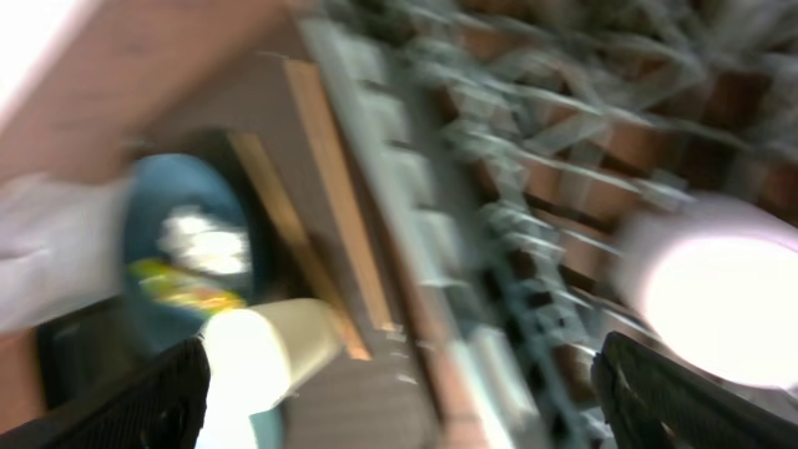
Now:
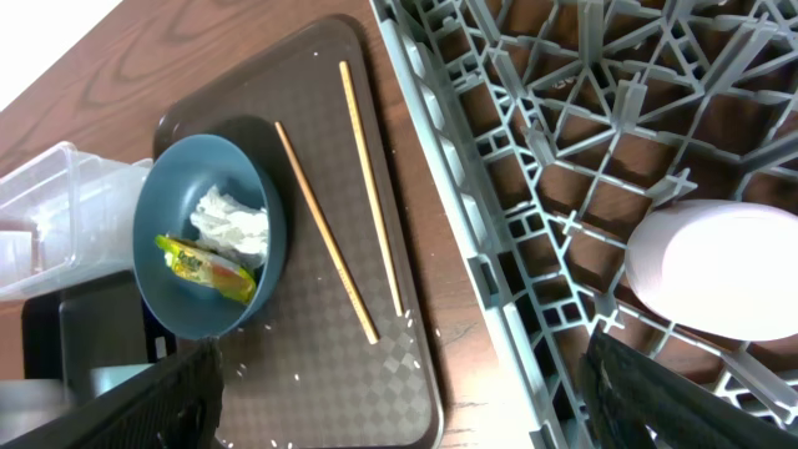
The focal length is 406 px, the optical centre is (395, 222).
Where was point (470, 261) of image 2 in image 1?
[442, 288]
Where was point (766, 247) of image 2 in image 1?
[774, 269]
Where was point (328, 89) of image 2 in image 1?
[291, 92]
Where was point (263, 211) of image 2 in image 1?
[241, 229]
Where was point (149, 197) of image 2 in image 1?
[122, 223]
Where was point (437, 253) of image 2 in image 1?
hidden
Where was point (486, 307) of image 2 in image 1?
[463, 339]
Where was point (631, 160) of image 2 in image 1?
[621, 149]
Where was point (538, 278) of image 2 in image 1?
[526, 287]
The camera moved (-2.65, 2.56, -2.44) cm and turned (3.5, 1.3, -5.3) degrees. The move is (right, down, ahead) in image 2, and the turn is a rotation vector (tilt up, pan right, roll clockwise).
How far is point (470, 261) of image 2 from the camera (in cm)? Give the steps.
In image 1: (442, 288)
Lens distortion: small
Without the rotation = (442, 288) rotated by (-3.5, -1.3, 5.3) degrees = (426, 317)
Parallax in y = 317 - 261 = 56 px
Pixels from centre = 317 - 222 = 95 px
Depth = (focal length × move down - pixels from centre × move ahead) / parallax = (406 × 2.56 - 95 × (-2.44)) / 56 = (1039.36 - (-231.8)) / 56 = 1271.16 / 56 = 22.7 cm
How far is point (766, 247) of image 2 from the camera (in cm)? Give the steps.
In image 1: (774, 269)
Lens distortion: small
Without the rotation = (774, 269) rotated by (-3.5, -1.3, 5.3) degrees = (754, 327)
Parallax in y = 327 - 247 = 80 px
Pixels from centre = 327 - 222 = 105 px
Depth = (focal length × move down - pixels from centre × move ahead) / parallax = (406 × 2.56 - 105 × (-2.44)) / 80 = (1039.36 - (-256.2)) / 80 = 1295.56 / 80 = 16.2 cm
